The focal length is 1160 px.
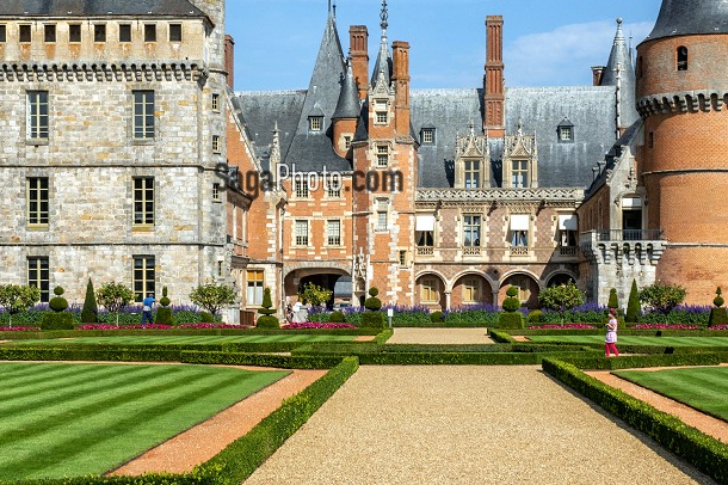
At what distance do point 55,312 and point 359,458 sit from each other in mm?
26441

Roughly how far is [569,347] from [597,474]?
17.3 meters

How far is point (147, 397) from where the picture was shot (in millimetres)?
19183

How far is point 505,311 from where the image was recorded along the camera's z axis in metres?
45.0

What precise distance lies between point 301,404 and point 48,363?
11586 mm

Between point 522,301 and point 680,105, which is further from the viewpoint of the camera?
point 522,301

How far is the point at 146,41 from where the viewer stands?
43.8 meters

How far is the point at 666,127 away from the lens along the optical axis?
48984 mm

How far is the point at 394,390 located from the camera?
2293 cm

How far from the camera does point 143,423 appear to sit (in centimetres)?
1592

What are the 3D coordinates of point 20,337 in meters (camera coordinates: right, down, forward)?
(-10.65, 2.94, 35.73)

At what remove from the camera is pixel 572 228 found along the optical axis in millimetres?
60040

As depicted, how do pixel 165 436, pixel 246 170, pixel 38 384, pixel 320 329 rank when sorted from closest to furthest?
pixel 165 436, pixel 38 384, pixel 320 329, pixel 246 170

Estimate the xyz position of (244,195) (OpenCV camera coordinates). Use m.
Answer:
(-5.68, -2.24, 54.53)

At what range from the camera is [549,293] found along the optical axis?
161 ft

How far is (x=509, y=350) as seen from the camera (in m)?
29.7

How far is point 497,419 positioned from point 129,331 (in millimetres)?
21090

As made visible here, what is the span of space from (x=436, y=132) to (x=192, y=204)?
22188 millimetres

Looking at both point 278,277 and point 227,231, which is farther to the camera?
point 278,277

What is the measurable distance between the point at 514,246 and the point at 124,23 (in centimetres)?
2517

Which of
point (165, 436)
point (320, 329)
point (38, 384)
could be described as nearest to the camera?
point (165, 436)

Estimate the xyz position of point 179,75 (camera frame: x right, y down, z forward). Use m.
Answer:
(-7.11, -6.41, 44.12)

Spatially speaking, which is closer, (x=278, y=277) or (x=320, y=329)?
(x=320, y=329)
